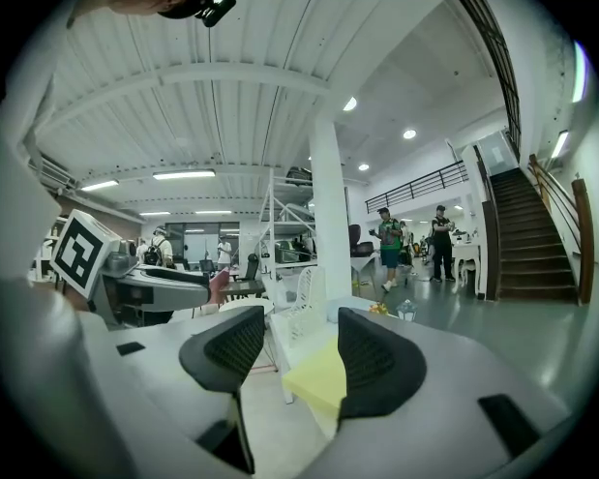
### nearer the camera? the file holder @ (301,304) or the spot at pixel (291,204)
file holder @ (301,304)

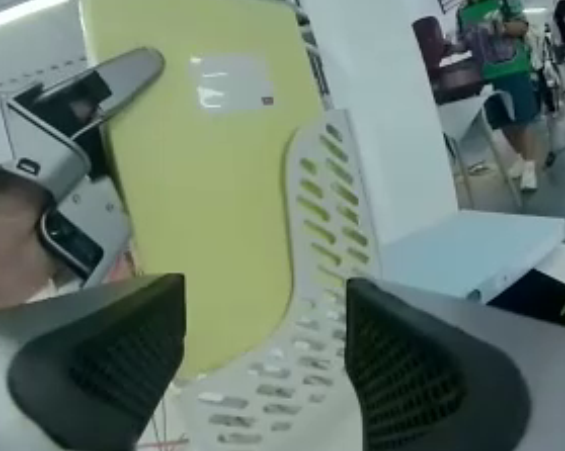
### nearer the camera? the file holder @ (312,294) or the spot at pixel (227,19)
spot at pixel (227,19)

